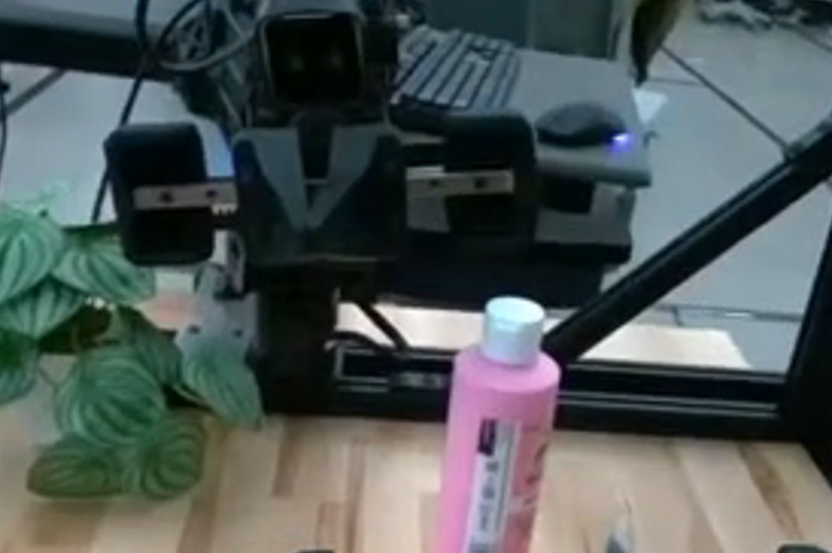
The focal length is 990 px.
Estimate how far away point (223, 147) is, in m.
0.437
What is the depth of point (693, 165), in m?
3.924
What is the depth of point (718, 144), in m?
4.237
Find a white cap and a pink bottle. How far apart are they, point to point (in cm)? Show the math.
White cap: pixel (511, 317), depth ≈ 44.4 cm
Pink bottle: pixel (499, 393), depth ≈ 44.5 cm
Gap across the image ≈ 3.5 cm
Depth gap = 44.5 − 44.4 = 0.1 cm
Straight-line distance = √(gap across the image² + depth gap²) = √(3.5² + 0.1²) = 3.5 cm
